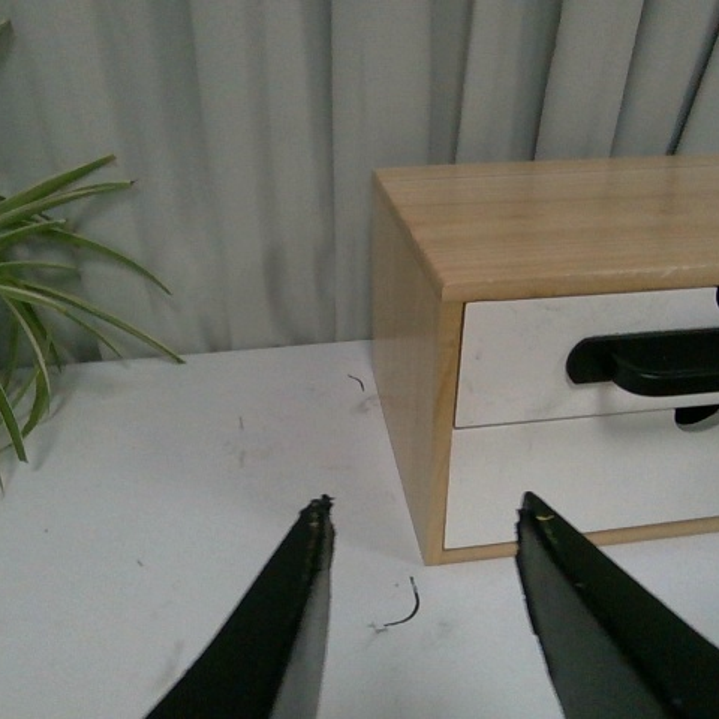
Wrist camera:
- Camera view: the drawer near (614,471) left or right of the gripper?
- right
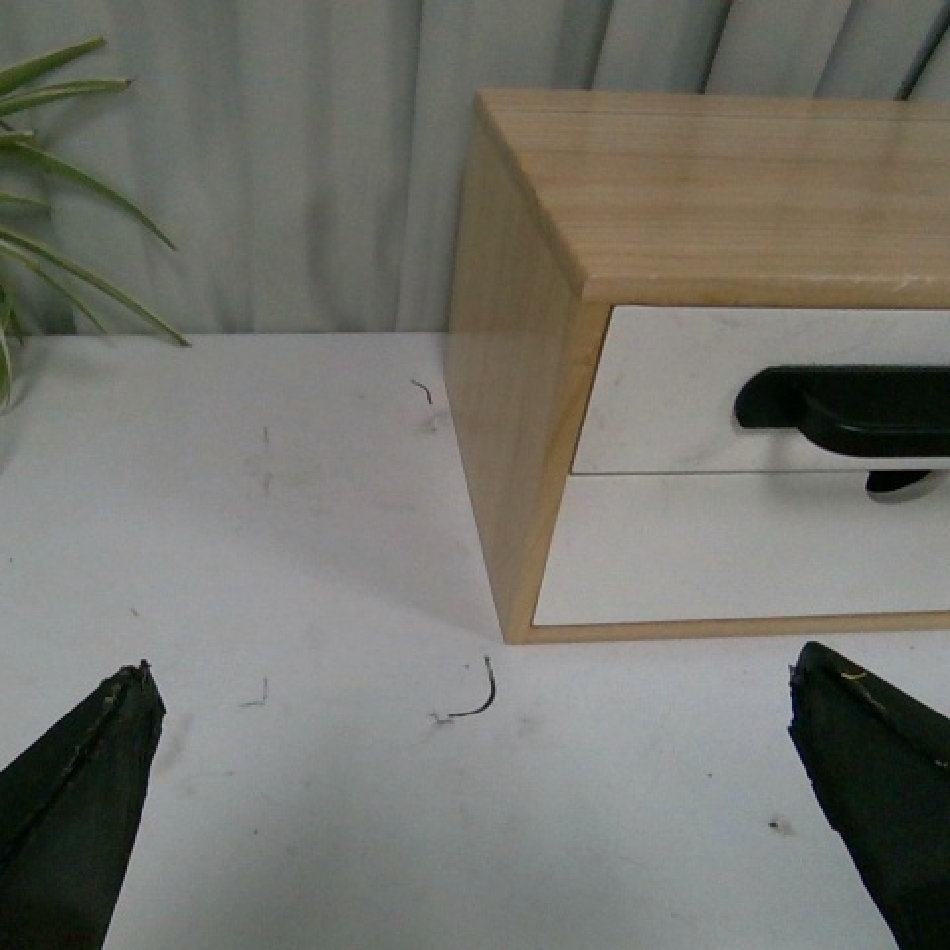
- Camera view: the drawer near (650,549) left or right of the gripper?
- right
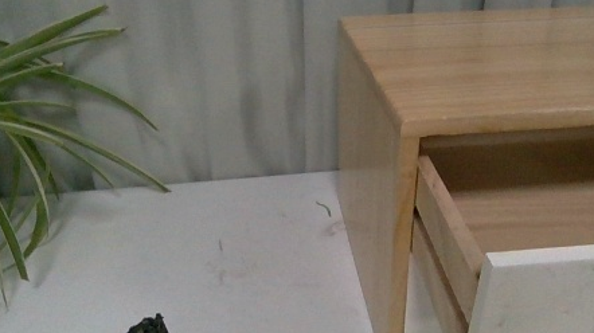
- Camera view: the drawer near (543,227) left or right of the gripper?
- right
